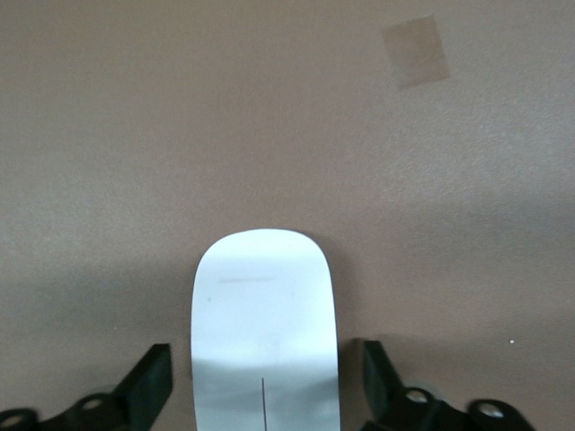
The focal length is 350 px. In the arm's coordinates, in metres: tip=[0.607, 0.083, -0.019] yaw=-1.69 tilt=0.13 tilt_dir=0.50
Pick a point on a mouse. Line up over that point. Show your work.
Mouse: at (266, 333)
Where the gripper would land: (268, 350)
Offset right in the image ≈ 0.003 m
Offset up in the image ≈ 0.015 m
Image right, in the arm's axes = (cos(yaw), sin(yaw)) = (cos(-1.69), sin(-1.69)) = (-0.119, -0.993)
Image up, in the arm's axes = (-sin(yaw), cos(yaw)) = (0.993, -0.119)
Move = offset right × image right + offset up × image up = 0.003 × (-0.119, -0.993) + 0.015 × (0.993, -0.119) = (0.015, -0.005) m
Target = tip + move = (0.607, 0.083) + (0.015, -0.005) = (0.622, 0.078) m
Length of the move = √(0.015² + (-0.005)²) = 0.016 m
Lined up before moving (within 0.02 m)? 0.016 < 0.02, so yes
